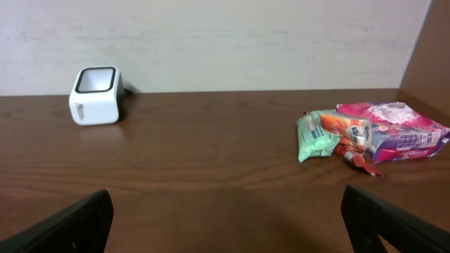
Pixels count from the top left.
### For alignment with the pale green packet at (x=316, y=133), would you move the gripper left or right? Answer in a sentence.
Aligning the TCP with the pale green packet at (x=316, y=133) requires a shift to the right.

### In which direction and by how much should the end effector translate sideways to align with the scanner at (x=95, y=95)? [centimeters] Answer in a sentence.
Compared with the fingertips, the scanner at (x=95, y=95) sits off to the side by 24.4cm to the left.

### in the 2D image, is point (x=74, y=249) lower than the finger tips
Yes.

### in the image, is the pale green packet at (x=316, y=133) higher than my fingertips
Yes.

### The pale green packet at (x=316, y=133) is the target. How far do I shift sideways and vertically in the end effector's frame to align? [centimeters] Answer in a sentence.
To center the pale green packet at (x=316, y=133) on the tool axis, the gripper moves 15.3cm to the right and 9.9cm down.

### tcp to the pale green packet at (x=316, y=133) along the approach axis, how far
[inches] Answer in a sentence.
The forward distance from the fingertips along the tool axis to the pale green packet at (x=316, y=133) is 10.6in.

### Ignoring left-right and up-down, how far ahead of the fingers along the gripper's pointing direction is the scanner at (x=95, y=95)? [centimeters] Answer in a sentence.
The remaining forward travel before the fingers are even with the scanner at (x=95, y=95) is 34.3cm.

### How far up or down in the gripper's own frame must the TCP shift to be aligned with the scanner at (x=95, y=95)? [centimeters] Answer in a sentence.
For the arm to point straight at the scanner at (x=95, y=95), its up/down shift in the end effector's frame is 5.5cm down.

